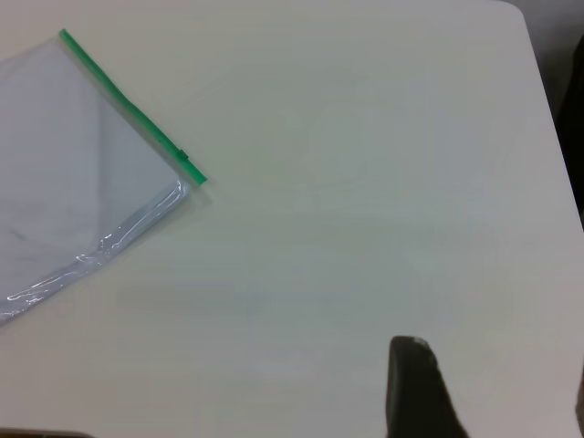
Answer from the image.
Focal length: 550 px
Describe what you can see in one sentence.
A clear plastic bag with a green zip slider lies at the left of a mostly empty white tabletop, with dark gripper parts showing at the bottom edge.
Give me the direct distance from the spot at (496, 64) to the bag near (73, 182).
507mm
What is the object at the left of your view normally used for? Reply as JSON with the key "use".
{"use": "holding and storing things"}
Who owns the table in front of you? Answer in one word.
Unknown
